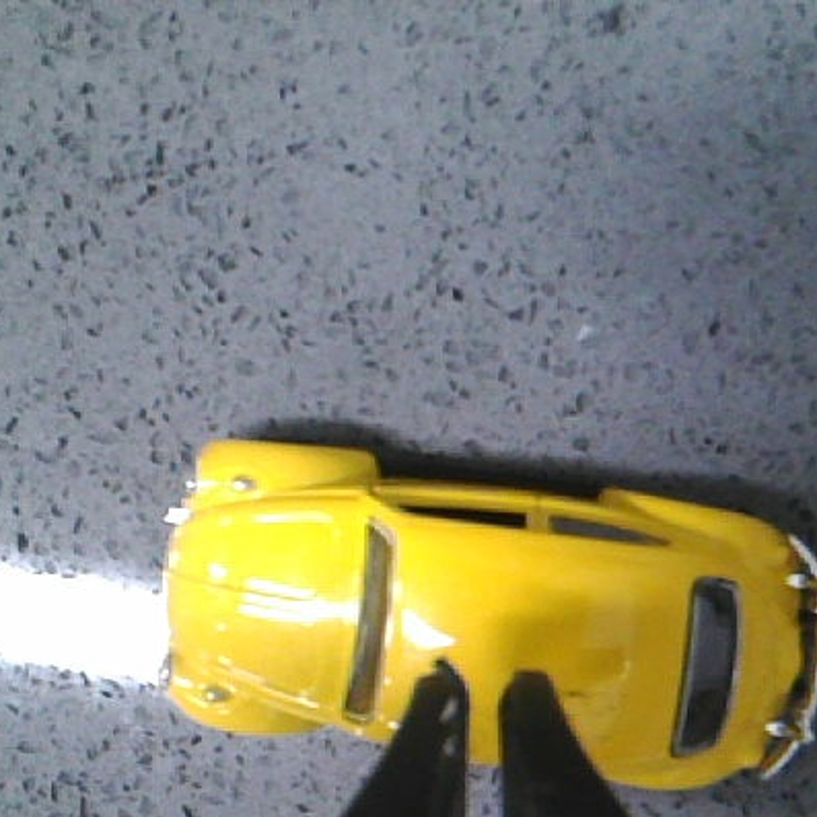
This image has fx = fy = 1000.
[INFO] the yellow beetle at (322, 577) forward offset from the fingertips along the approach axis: 0.035 metres.
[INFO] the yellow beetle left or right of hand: Left.
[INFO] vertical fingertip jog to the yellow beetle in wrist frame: 0.004 metres up.
